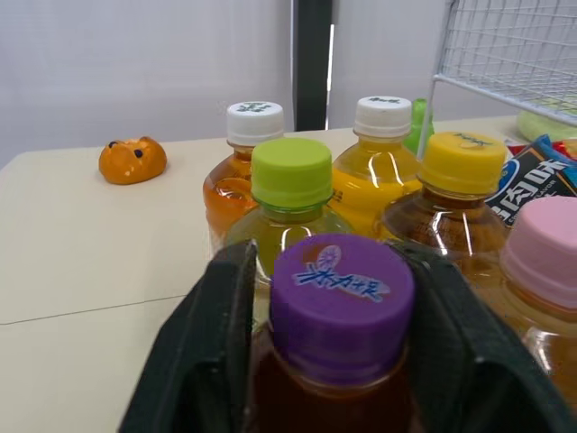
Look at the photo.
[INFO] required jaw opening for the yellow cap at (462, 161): 25 millimeters
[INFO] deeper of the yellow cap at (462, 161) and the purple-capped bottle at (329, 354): the yellow cap
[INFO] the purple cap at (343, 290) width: 28 millimeters
